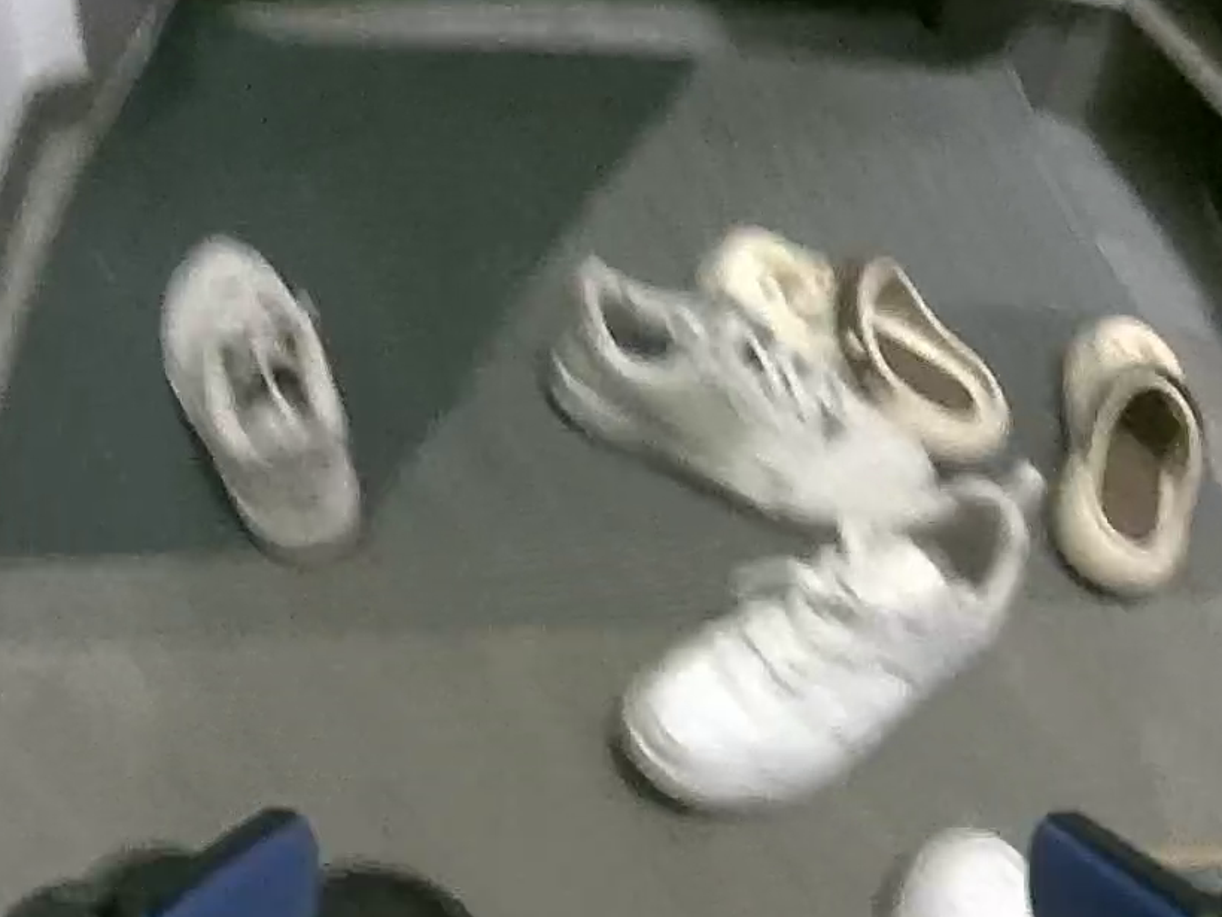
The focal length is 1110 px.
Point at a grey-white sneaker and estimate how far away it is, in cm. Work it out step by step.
Location: (677, 379)
Edges: (711, 485), (777, 338)
Size in pixels = √((777 − 711)² + (485 − 338)²) = 161 px
True size ≈ 10.7 cm
Distance = focal length × true size / size in pixels = 1110 × 10.7 / 161 = 73.8 cm
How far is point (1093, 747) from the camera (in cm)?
69.9
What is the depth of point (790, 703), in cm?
60.5
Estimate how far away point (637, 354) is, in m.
0.73
